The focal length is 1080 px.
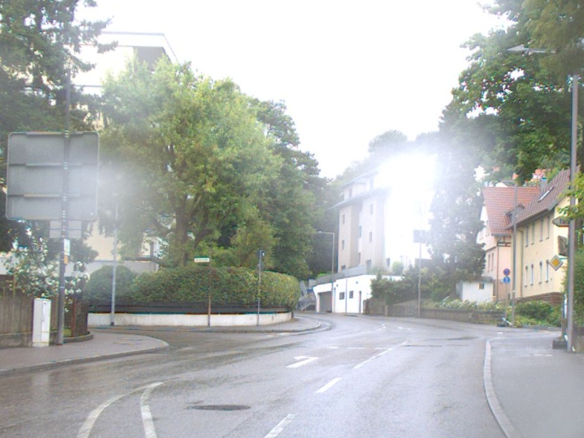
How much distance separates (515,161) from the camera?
3818cm

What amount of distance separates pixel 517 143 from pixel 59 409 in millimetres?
24668

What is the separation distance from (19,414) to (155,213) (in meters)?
35.8

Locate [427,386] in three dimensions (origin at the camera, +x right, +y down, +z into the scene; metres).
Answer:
(2.20, 2.58, 17.29)

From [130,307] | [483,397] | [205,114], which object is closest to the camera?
[483,397]

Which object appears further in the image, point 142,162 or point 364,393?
point 142,162

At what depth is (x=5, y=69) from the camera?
1324 inches

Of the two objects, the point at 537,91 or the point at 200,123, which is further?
the point at 200,123

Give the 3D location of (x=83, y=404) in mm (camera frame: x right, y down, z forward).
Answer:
(-2806, 2387, 14582)

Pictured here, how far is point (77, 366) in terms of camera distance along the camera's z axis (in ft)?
71.6

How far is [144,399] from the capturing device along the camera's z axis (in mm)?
15493

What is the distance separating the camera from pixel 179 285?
44752 mm

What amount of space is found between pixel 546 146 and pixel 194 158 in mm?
16467

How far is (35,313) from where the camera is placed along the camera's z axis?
2582 cm

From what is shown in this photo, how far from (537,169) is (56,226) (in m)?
17.7

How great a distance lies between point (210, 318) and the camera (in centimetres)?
4489

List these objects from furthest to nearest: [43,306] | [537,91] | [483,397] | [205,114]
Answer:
[205,114], [537,91], [43,306], [483,397]

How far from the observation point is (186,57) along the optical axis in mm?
48077

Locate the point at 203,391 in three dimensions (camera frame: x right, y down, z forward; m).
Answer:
(-1.37, 2.54, 16.65)

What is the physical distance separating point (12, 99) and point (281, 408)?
21170mm

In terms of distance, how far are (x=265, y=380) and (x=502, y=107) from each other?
22.5 meters

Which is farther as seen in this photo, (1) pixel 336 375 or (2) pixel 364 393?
(1) pixel 336 375

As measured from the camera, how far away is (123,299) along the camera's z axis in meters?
44.5
